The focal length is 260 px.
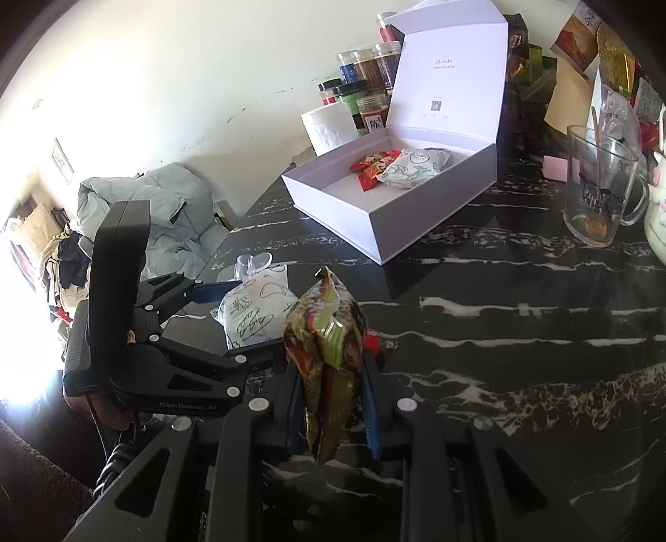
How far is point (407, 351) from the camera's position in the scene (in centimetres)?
18.0

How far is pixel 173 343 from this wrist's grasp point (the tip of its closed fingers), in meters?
0.10

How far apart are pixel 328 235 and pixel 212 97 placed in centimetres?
72.3

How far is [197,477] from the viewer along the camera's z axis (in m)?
0.05

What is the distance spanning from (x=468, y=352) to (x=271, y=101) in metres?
0.77

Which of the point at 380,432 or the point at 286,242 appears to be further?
the point at 286,242

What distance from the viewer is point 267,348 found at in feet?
0.56

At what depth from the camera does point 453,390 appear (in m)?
0.15

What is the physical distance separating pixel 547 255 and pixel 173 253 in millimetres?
888

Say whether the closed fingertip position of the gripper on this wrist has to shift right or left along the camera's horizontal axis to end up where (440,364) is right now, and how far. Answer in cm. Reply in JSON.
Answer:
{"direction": "right", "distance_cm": 7.6}

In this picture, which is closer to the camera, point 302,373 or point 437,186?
point 302,373

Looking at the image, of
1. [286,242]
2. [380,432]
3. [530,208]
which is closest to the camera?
[380,432]

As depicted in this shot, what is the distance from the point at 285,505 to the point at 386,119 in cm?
57.5

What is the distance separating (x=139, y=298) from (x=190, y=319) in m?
0.14

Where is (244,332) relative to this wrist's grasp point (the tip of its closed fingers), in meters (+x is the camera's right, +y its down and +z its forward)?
(-0.067, -0.003, 0.056)

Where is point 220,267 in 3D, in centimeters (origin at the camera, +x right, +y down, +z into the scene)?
(-16.5, -3.3, 36.1)

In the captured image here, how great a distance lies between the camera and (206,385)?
0.12 meters

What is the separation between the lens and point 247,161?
763 mm

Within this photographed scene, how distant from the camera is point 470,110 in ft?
0.83

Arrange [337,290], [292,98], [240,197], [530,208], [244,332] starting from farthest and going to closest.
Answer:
[240,197] > [292,98] > [530,208] > [244,332] > [337,290]

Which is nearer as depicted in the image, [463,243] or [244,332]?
[244,332]

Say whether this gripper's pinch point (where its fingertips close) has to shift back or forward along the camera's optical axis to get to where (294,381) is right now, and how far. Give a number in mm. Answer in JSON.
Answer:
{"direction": "back", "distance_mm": 35}

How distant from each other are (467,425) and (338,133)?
44.7cm

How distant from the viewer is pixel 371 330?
0.20 m

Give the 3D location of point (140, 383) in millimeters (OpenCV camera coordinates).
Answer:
(-100, 50, 100)

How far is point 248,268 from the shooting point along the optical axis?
0.29 m

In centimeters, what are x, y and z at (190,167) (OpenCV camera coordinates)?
(-55.8, -48.3, 82.7)
